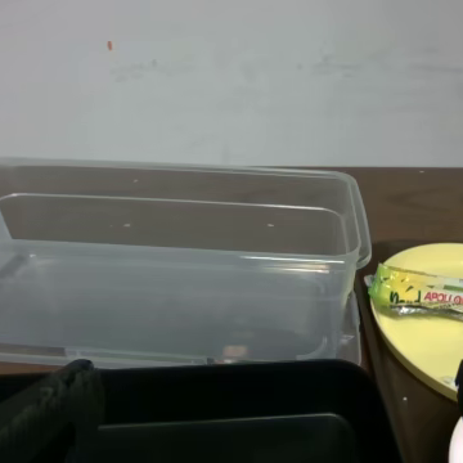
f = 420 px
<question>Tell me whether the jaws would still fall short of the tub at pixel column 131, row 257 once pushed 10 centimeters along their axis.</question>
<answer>yes</answer>
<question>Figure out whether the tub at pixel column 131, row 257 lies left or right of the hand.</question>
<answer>left</answer>
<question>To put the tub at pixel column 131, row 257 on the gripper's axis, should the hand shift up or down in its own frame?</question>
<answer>down</answer>
